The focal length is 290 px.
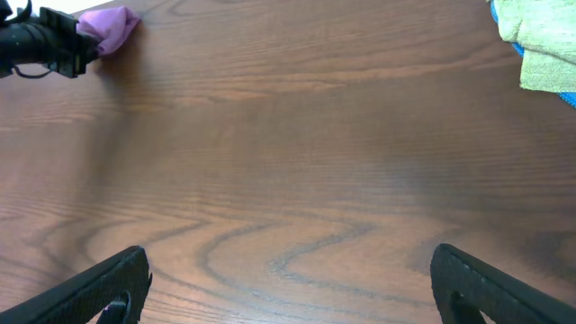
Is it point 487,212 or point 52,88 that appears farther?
point 52,88

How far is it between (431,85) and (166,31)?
1.606 ft

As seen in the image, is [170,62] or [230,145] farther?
[170,62]

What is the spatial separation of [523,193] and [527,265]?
0.06 m

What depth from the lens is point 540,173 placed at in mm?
263

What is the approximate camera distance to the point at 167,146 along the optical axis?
43.5cm

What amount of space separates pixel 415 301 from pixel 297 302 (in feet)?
0.36

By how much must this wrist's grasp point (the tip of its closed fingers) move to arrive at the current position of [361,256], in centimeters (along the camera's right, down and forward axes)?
(7.5, 6.0, 19.1)

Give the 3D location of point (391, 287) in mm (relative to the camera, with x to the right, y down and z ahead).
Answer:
(98, 116, 266)

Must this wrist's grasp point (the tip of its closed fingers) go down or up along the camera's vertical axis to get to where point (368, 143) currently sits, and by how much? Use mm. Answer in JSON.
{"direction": "up", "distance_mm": 54}

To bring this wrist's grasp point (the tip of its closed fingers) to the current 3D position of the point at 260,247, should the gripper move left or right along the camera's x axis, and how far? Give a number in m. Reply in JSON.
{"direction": "left", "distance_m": 0.027}

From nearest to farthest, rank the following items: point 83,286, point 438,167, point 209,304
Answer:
point 83,286 < point 438,167 < point 209,304

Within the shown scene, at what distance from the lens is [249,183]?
36.2 cm

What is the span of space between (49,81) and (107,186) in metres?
0.39

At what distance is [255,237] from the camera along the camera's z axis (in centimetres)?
33.0

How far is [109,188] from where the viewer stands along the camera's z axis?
441 millimetres

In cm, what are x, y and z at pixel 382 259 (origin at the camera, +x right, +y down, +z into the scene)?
(9.3, 9.5, 27.8)

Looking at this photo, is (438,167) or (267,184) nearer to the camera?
(438,167)

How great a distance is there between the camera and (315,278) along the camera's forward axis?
0.29 meters

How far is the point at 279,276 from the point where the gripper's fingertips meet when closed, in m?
0.23

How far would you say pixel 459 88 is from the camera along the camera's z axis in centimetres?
32.1

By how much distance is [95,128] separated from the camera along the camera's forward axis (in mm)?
512

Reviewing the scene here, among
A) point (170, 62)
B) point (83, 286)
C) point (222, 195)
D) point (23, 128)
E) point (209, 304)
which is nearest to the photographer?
point (83, 286)

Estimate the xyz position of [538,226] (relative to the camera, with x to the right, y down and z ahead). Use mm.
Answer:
(217, 56, 248)

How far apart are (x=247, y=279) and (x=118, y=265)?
9.96 inches

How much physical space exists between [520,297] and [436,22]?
392mm

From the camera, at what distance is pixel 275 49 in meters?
0.44
